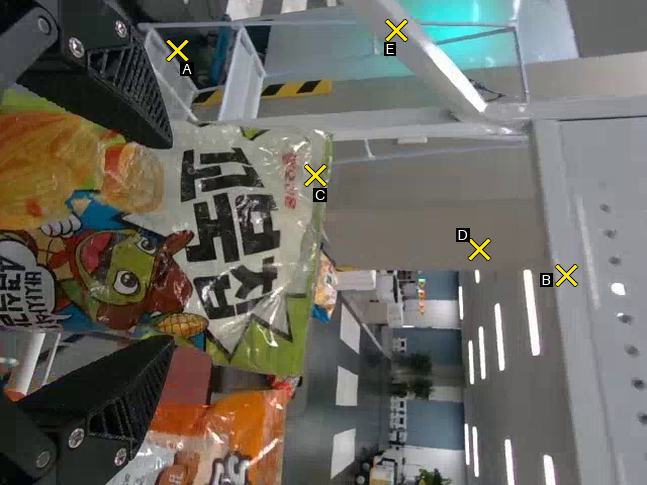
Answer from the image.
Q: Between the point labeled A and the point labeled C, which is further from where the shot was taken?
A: The point labeled A.
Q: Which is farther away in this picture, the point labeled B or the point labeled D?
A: The point labeled D.
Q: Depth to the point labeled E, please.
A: About 204 mm.
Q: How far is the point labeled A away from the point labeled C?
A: About 2113 mm.
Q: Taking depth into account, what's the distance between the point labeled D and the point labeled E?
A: About 1847 mm.
